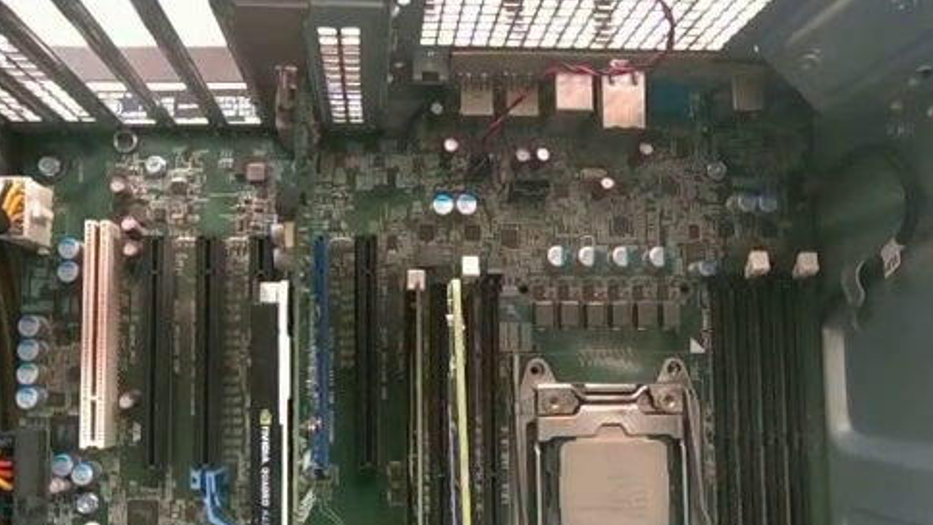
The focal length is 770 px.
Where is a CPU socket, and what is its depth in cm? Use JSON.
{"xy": [608, 500], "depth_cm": 29.7}
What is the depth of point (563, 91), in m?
0.29
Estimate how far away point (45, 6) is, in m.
0.20
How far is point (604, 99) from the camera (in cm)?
28.6
